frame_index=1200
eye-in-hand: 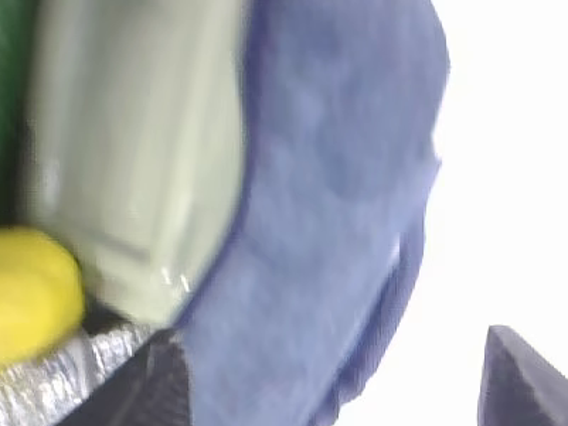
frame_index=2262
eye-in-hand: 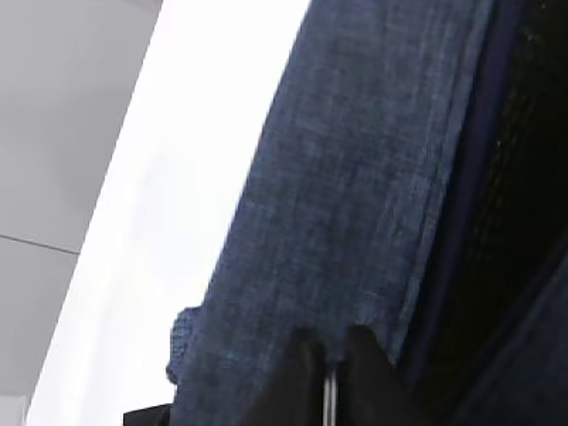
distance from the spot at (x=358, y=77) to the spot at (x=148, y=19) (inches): 35.5
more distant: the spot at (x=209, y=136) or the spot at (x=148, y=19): spot at (x=148, y=19)
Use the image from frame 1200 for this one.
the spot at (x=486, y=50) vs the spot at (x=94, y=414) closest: spot at (x=94, y=414)
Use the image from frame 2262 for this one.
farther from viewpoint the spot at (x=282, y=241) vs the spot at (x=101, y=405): spot at (x=101, y=405)
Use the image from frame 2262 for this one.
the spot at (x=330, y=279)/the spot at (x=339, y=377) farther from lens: spot at (x=330, y=279)
